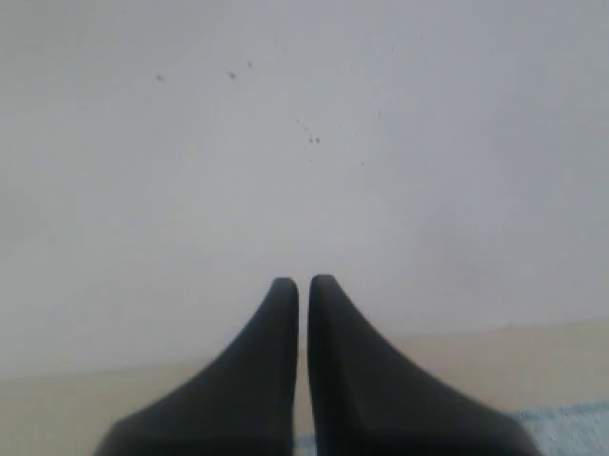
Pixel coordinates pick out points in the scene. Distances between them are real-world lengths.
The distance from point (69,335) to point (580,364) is seventy-two centimetres.
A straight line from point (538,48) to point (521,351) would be forty-two centimetres long.
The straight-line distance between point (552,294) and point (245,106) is fifty-five centimetres.
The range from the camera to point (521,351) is sixty-nine centimetres.
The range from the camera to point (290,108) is sixty-three centimetres.
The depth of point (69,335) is sixty-nine centimetres.
